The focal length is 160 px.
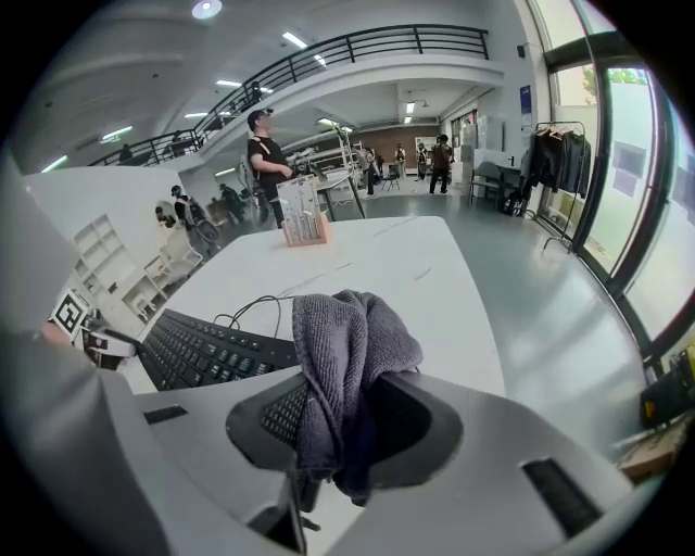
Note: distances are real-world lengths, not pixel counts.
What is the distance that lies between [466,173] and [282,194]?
15.315 feet

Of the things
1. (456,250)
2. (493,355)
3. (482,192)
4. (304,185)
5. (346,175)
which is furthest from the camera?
(482,192)

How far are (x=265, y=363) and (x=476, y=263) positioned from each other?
5.706 ft

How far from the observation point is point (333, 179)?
5.105 feet

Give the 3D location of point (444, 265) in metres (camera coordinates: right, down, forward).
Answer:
(0.143, -0.025, 0.220)

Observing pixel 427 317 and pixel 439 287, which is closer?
pixel 427 317

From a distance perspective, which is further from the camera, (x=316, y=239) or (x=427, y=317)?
(x=316, y=239)

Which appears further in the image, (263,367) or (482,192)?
(482,192)

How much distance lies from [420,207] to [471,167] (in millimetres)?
1909

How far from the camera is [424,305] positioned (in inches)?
6.94

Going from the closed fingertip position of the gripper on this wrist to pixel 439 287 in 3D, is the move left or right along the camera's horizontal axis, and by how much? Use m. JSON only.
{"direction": "right", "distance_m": 0.123}

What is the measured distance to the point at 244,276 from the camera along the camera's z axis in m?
0.312

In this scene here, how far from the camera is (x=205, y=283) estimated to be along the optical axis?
0.334m

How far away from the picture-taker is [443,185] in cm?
345.8

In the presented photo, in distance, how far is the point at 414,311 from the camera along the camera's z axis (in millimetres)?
173

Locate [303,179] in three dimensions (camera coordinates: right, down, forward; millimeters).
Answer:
(-91, -210, 295)

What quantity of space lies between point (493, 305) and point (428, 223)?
3.584 feet

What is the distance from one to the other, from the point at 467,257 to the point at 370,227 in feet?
4.939

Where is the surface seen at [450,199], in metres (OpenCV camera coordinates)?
(2.154, -1.763, 2.905)

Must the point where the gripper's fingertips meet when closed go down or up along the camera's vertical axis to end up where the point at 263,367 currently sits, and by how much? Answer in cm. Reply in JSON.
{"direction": "down", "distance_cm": 2.6}

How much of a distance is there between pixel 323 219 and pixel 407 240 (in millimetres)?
176

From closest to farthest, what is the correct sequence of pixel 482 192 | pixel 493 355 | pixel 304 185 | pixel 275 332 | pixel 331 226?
pixel 493 355 → pixel 275 332 → pixel 304 185 → pixel 331 226 → pixel 482 192

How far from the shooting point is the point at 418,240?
28.6cm

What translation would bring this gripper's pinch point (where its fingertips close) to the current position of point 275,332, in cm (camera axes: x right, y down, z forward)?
(-8.2, 0.8, 7.8)

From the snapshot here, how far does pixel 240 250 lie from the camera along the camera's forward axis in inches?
17.59

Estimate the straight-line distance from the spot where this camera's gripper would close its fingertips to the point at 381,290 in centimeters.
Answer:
12.2

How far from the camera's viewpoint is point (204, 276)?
1.213 feet
